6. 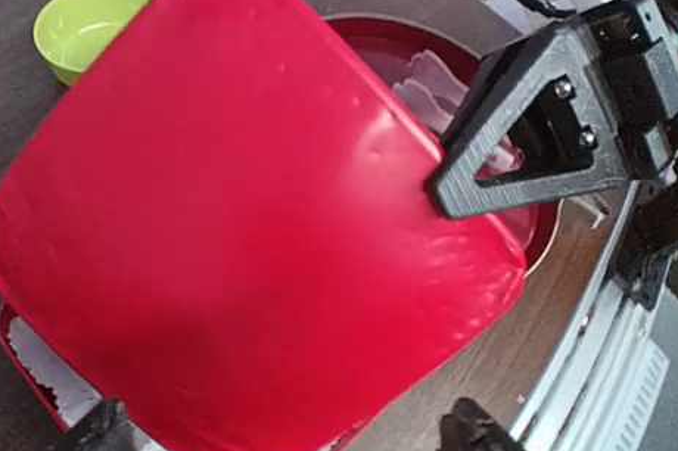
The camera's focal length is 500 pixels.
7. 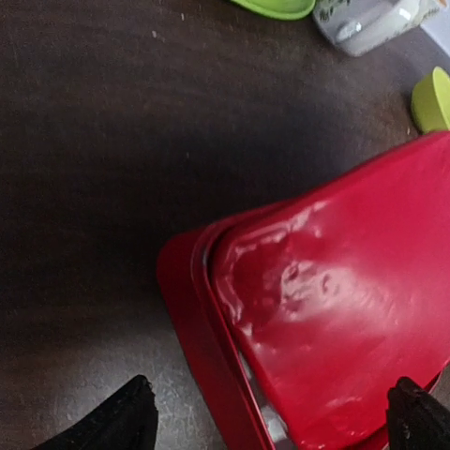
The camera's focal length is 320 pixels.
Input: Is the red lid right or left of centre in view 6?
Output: left
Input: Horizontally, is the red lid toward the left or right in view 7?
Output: right
